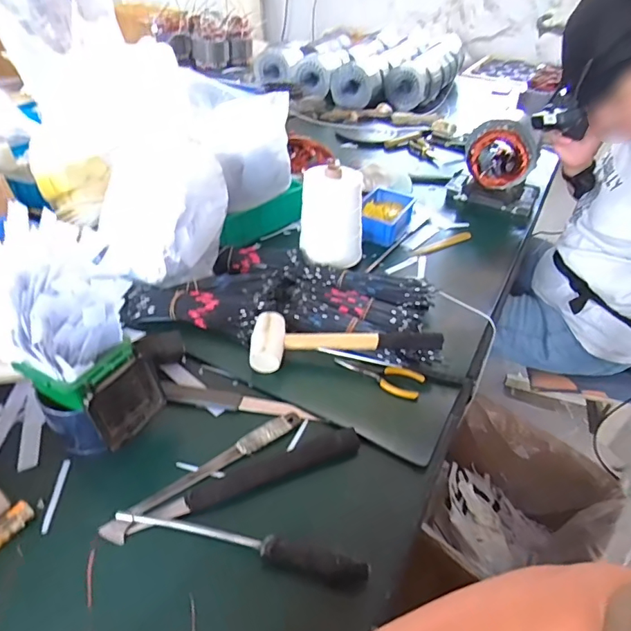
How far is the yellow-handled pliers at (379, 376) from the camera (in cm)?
63.1
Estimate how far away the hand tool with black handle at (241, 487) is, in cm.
49.0
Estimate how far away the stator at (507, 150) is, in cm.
102.7
